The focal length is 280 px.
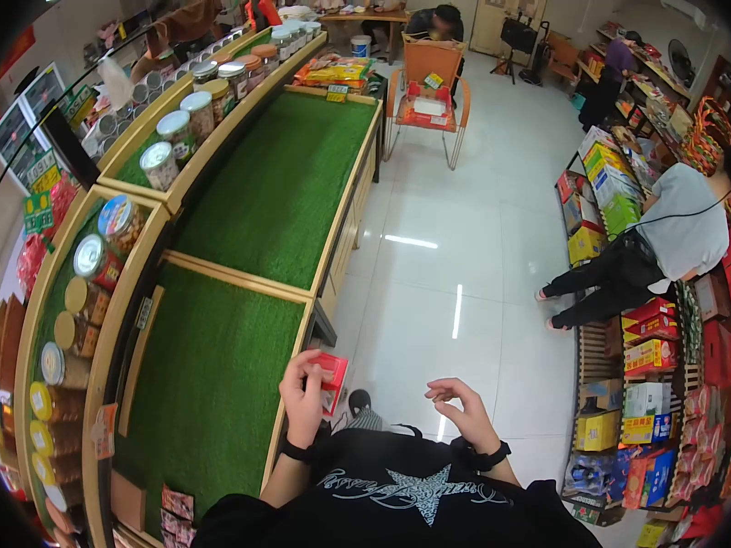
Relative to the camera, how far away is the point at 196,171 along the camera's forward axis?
58.3cm

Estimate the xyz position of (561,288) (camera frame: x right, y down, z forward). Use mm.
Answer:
(1139, 90, 1344)

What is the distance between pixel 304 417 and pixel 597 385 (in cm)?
160.9

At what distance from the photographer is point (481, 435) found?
0.332 m

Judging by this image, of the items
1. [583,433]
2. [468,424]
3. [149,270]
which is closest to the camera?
[468,424]

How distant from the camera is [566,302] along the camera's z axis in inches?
61.53

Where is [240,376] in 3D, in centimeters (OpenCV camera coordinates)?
(-39.0, 32.0, 76.7)

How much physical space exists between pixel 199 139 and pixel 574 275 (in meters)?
1.623

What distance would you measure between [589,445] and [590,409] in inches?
8.97

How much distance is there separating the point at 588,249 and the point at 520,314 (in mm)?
693

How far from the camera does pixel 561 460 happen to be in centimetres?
105.6

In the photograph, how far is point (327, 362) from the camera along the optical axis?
1003mm

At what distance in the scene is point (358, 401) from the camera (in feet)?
4.254

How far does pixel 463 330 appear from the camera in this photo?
3860mm

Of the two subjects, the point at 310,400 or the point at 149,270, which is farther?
the point at 149,270

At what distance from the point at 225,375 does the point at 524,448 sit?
158.9 cm

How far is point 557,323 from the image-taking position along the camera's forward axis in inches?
53.93

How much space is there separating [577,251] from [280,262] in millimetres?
1834

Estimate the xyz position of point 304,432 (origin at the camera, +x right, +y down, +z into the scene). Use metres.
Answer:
(-0.086, 0.219, 0.337)

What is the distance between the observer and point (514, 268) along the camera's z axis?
1.657 meters

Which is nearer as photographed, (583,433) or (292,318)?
(292,318)

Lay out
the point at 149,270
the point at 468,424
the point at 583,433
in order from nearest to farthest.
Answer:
1. the point at 468,424
2. the point at 149,270
3. the point at 583,433

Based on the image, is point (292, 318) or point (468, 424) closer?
point (468, 424)
